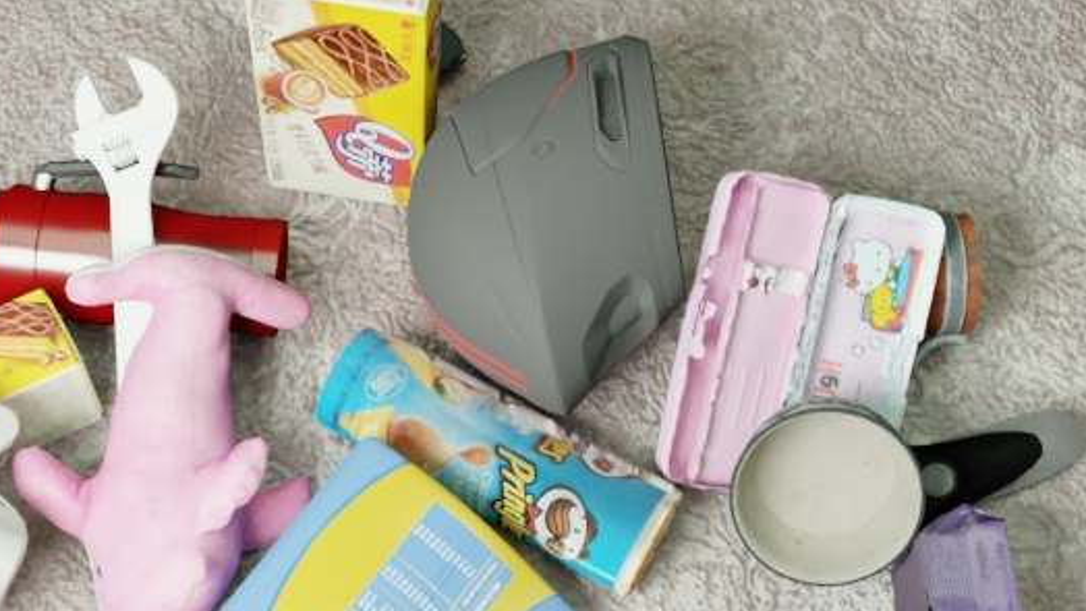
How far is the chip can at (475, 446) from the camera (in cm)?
119.0
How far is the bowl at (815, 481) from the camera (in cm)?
115.9
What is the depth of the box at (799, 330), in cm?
119.8
